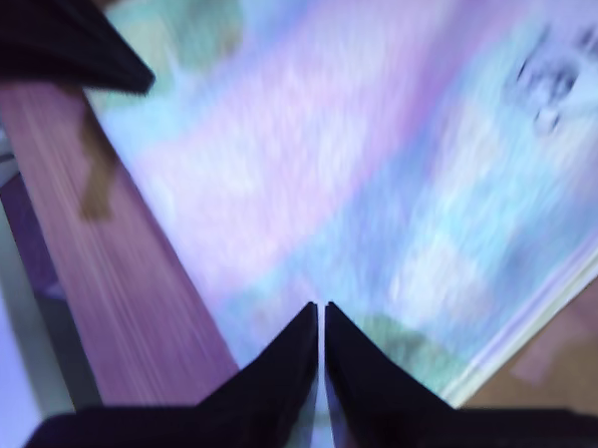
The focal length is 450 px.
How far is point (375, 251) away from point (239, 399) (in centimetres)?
10.2

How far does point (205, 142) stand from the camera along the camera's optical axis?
214mm

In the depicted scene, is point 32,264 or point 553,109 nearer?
point 553,109

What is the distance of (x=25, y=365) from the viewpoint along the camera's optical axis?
0.226 metres

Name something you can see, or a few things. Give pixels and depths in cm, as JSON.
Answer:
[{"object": "towel", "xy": [367, 178], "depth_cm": 18.2}]

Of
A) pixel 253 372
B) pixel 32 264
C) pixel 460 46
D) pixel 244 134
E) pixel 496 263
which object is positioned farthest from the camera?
pixel 32 264

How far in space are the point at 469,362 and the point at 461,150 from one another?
0.249 ft

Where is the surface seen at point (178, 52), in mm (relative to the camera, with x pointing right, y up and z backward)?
(-61, 87, -233)

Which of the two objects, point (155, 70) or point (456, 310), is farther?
point (155, 70)

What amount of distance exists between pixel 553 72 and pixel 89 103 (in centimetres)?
22.9

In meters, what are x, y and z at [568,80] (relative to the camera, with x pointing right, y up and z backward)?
(0.098, 0.052, -0.162)

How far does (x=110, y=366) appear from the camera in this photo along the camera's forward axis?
206 millimetres

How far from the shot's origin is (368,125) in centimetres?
18.8

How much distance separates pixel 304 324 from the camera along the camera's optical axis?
0.372ft

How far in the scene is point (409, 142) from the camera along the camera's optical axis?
17.8 centimetres

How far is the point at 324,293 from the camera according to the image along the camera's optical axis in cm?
17.8

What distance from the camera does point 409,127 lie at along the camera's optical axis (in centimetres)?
18.0

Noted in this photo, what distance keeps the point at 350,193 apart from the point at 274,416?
0.124 m
